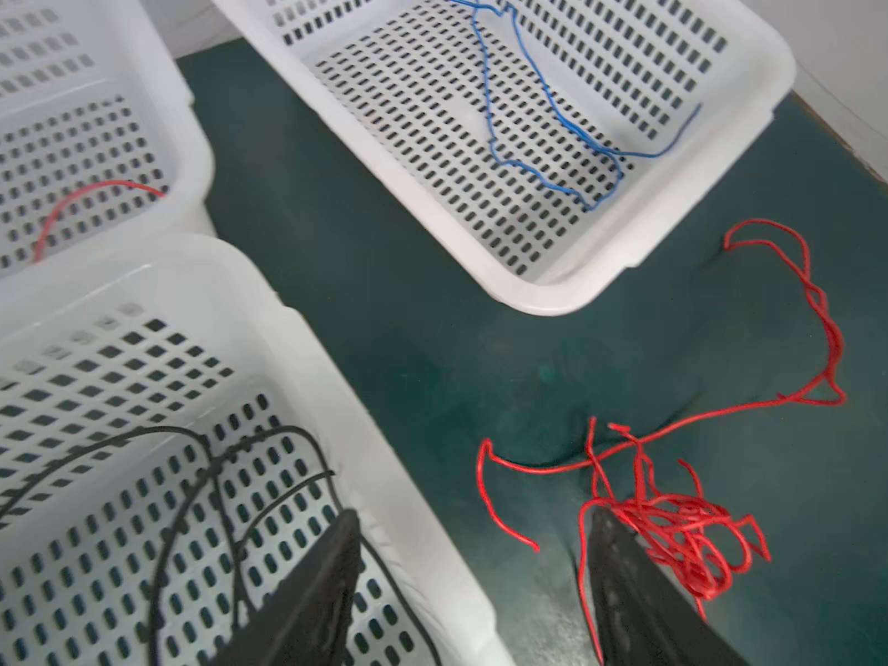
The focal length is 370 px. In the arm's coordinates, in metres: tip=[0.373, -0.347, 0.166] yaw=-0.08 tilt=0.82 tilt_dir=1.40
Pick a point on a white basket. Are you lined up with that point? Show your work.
White basket: pixel (161, 336)
Going straight down, the gripper lands at: (444, 495)
Error right in the image ≈ -0.144 m
Error up in the image ≈ 0.075 m
Image right, in the arm's axes = (cos(yaw), sin(yaw)) = (cos(-0.08), sin(-0.08)) = (0.997, -0.080)
Image up, in the arm's axes = (-sin(yaw), cos(yaw)) = (0.080, 0.997)
Move = error right * image right + error up * image up = -0.144 * (0.997, -0.080) + 0.075 * (0.080, 0.997) = (-0.138, 0.086) m
Target = tip + move = (0.373, -0.347) + (-0.138, 0.086) = (0.235, -0.261) m
Distance to move = sqrt((-0.138)^2 + 0.086^2) = 0.163 m
Lined up (within 0.02 m)? 0.163 >= 0.02, so no
